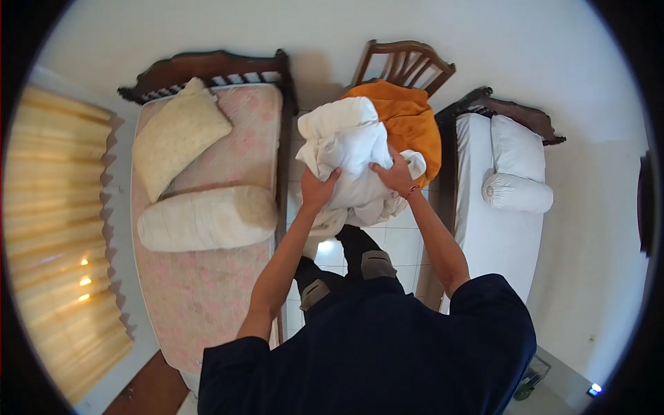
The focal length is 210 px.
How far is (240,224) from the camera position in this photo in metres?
0.84

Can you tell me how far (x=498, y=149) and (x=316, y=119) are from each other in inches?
44.30

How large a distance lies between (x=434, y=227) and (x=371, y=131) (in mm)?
282

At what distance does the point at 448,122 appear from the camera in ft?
3.62

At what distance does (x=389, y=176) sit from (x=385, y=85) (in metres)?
0.57

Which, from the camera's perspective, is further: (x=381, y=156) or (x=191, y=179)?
(x=191, y=179)

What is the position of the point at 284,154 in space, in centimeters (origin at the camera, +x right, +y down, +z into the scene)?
(-23.1, -26.0, 106.7)

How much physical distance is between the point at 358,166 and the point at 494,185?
88.2cm

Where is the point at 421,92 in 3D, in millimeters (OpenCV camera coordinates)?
(443, -537, 844)

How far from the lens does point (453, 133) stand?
1.10m

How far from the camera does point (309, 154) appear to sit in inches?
20.31

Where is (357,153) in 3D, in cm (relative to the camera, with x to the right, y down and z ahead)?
(7.0, -12.6, 50.8)

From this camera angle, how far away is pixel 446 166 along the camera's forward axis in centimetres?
119.2

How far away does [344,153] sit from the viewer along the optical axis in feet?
1.69

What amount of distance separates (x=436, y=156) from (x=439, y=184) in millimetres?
367

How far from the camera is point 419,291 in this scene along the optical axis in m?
1.53

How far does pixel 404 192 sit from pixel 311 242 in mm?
1075

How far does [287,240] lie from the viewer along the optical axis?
0.46 meters

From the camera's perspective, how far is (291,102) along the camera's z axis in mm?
1045
